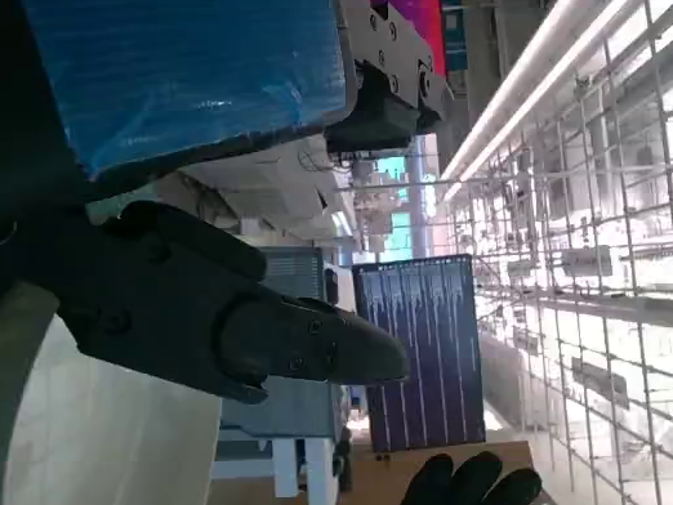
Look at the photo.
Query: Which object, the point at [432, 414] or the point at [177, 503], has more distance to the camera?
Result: the point at [432, 414]
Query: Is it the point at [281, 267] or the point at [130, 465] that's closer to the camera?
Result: the point at [130, 465]
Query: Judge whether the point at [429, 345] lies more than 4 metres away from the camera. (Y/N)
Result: N
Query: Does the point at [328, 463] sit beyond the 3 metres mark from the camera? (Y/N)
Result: N
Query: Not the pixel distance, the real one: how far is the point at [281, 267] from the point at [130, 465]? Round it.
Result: approximately 0.8 metres
